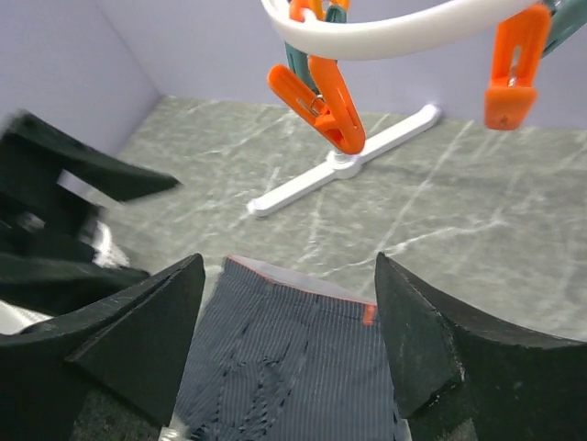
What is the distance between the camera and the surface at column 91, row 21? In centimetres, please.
About 81.3 centimetres

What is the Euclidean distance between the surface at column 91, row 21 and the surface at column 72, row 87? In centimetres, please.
About 15.7 centimetres

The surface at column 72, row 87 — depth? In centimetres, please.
About 80.9 centimetres

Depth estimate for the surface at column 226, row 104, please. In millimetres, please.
About 873 millimetres

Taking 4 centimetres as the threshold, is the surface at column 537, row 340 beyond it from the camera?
Yes

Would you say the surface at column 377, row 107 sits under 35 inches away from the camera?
Yes

